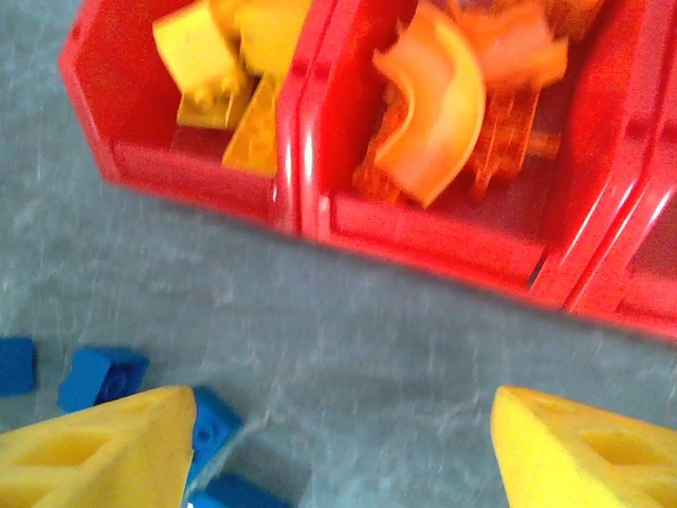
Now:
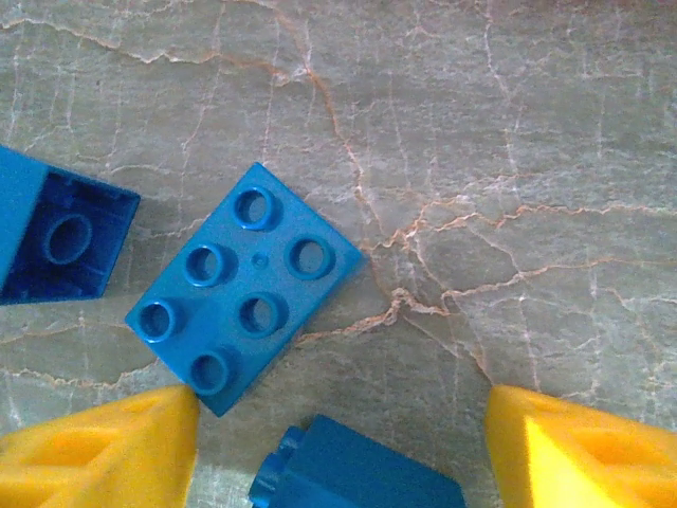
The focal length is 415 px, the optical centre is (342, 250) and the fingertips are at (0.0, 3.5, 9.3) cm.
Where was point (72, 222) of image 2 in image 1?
[116, 381]
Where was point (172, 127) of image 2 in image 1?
[166, 324]
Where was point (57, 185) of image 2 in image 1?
[113, 367]
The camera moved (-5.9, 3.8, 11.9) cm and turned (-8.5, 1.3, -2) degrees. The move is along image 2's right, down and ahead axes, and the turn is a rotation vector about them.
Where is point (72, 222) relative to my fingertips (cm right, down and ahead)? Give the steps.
In image 1: (116, 381)
Lens distortion: small
Without the rotation = (116, 381) rotated by (8.5, -1.3, 2) degrees = (108, 309)
Disparity in y = 309 - 222 = 87 px
Pixels from centre = 309 - 250 = 59 px
Depth = (focal length * move down - pixels from centre * move ahead) / disparity = (415 * 3.8 - 59 * 11.9) / 87 = (1577 - 702.1) / 87 = 874.9 / 87 = 10.1 cm
Right of the camera = (x - centre x) * depth / focal length = (72 - 342) * 10.1 / 415 = -6.6 cm
Down from the camera = (y - centre y) * depth / focal length = (222 - 250) * 10.1 / 415 = -0.7 cm
Offset = (right, down, depth) - fingertips = (-6.6, -0.7, 10.1) - (0.0, 3.5, 9.3) = (-6.6, -4.2, 0.8) cm
Between the fingers? no
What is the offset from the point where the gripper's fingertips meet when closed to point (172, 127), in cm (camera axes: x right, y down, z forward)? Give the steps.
In image 1: (166, 324)
Lens distortion: small
Without the rotation = (166, 324) rotated by (8.5, -1.3, 2) degrees = (156, 256)
Disparity in y = 256 - 127 = 129 px
Pixels from centre = 256 - 250 = 6 px
Depth = (focal length * move down - pixels from centre * move ahead) / disparity = (415 * 3.8 - 6 * 11.9) / 129 = (1577 - 71.4) / 129 = 1505.6 / 129 = 11.7 cm
Right of the camera = (x - centre x) * depth / focal length = (172 - 342) * 11.7 / 415 = -4.8 cm
Down from the camera = (y - centre y) * depth / focal length = (127 - 250) * 11.7 / 415 = -3.5 cm
Offset = (right, down, depth) - fingertips = (-4.8, -3.5, 11.7) - (0.0, 3.5, 9.3) = (-4.8, -7.0, 2.4) cm
Between the fingers? no
